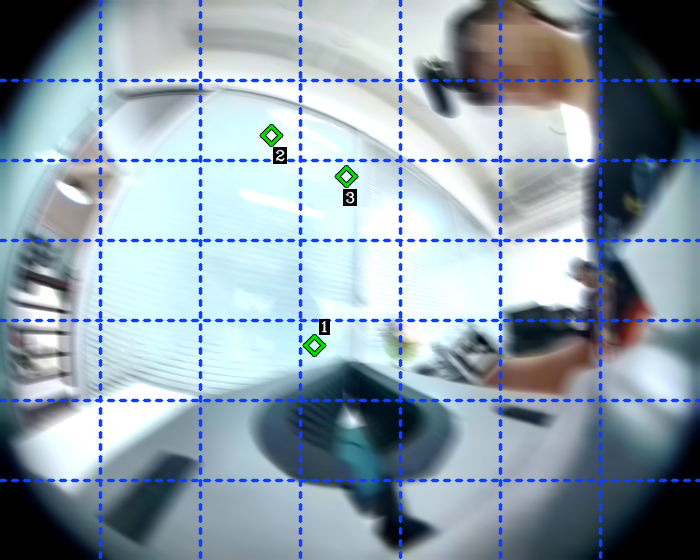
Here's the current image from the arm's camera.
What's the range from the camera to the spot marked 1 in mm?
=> approximately 546 mm
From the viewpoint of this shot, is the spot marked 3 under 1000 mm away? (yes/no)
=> yes
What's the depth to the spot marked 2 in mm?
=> approximately 628 mm
